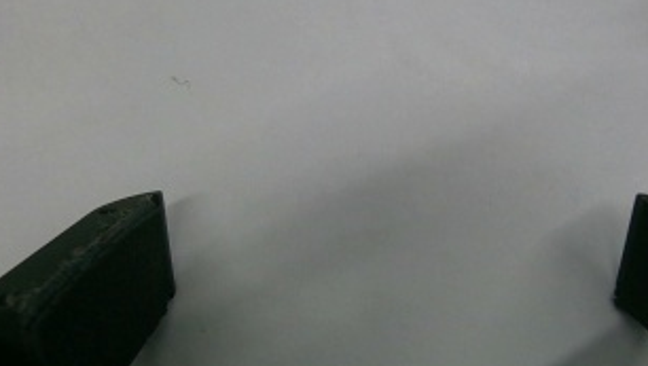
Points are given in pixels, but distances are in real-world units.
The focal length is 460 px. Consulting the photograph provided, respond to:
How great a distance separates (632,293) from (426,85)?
68 mm

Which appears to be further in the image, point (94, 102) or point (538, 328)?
point (94, 102)

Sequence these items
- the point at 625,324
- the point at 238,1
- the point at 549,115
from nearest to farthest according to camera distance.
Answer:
1. the point at 625,324
2. the point at 549,115
3. the point at 238,1

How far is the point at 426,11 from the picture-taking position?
0.436 feet

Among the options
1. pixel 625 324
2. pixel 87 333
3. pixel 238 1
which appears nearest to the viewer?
pixel 87 333

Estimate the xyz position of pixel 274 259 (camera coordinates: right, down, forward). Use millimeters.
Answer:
(-11, 17, 106)

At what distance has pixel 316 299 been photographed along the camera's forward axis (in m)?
0.10

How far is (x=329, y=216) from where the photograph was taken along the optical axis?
4.29 inches

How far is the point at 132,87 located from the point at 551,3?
0.12 metres

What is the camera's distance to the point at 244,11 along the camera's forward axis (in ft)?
0.45

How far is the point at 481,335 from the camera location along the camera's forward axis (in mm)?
95

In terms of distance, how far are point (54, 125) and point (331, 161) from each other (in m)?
0.07

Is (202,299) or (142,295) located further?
(202,299)

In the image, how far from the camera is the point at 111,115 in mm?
126

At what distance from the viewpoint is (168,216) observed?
0.11m

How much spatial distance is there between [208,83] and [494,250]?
0.282 feet

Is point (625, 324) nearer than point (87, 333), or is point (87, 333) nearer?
point (87, 333)

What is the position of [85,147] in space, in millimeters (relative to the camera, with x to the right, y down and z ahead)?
(-61, -9, 122)

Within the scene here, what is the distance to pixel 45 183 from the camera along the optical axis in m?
0.12

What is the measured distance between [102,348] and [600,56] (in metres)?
0.14

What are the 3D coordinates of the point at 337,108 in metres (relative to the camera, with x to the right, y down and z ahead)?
(0.004, -0.020, 0.121)

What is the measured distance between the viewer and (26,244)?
112 mm

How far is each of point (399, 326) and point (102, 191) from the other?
0.257ft
